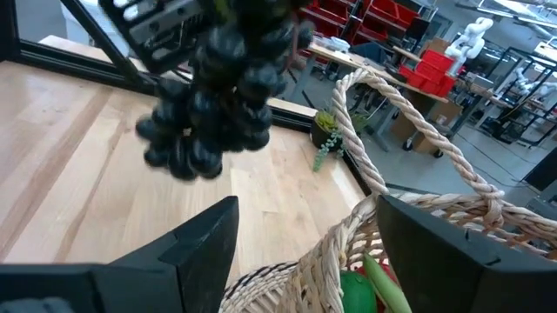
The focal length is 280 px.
In terms of depth, which comes first from the camera: point <506, 252> or point <112, 94>?
point <506, 252>
Please estimate how far point <304, 155> lies from point <10, 95>.
about 53.0 centimeters
Now determine: point <476, 122> or point <65, 174>, which is farther from the camera?
point <476, 122>
What distance separates point <10, 95> from the camera?
about 44.1 centimeters
Depth of point <304, 155> from the viewer?
about 64.2 centimeters
